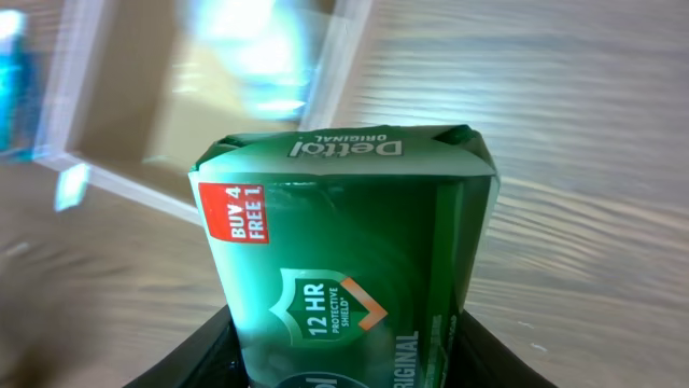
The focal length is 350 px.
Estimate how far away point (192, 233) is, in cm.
34.5
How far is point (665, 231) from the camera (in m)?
0.272
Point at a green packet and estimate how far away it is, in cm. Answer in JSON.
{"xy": [346, 210], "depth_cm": 5.8}
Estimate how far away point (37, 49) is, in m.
0.366
